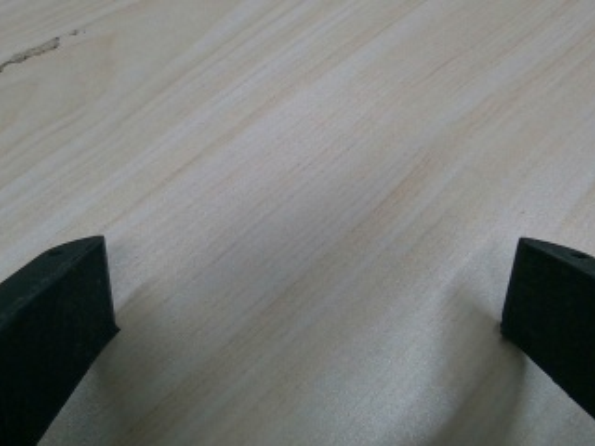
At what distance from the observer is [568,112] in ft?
0.44

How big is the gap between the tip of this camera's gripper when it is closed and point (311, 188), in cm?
1.8

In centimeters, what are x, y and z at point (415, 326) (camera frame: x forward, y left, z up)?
(10.1, -2.9, -2.5)

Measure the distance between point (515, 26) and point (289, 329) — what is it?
0.14 metres

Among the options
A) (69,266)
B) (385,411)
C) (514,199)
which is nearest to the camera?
(69,266)

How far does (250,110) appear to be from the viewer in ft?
0.42

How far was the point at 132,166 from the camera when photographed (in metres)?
0.12

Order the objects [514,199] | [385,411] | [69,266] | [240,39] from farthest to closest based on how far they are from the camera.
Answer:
1. [240,39]
2. [514,199]
3. [385,411]
4. [69,266]

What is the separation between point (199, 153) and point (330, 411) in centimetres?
7.9

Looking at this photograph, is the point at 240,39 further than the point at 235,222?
Yes

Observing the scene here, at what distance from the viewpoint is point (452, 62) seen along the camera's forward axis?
143mm

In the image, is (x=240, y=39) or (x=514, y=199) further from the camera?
(x=240, y=39)

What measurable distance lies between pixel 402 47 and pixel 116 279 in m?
0.12

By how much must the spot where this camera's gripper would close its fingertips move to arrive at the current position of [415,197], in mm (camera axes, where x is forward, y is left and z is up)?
(4, -31, 15)

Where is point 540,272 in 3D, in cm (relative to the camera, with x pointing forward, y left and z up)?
(8.0, -4.6, -0.9)

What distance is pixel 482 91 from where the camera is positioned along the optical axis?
0.14 meters

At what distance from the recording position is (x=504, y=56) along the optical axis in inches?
5.72

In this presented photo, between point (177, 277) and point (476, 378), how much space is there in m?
0.08

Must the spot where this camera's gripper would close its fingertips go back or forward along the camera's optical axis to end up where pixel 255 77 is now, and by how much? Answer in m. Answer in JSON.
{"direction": "forward", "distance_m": 0.021}

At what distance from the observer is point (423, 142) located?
12.7 cm

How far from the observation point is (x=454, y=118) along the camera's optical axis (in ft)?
0.43

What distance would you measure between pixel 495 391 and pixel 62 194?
12.4 cm

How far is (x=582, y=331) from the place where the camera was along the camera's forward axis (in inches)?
2.83

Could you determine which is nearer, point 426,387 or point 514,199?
point 426,387

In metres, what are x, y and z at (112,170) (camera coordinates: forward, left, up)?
(0.116, 0.055, 0.016)

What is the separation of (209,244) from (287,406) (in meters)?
0.04

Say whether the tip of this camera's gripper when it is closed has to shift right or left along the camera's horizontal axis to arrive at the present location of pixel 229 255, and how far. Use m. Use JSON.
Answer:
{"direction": "left", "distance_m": 0.020}
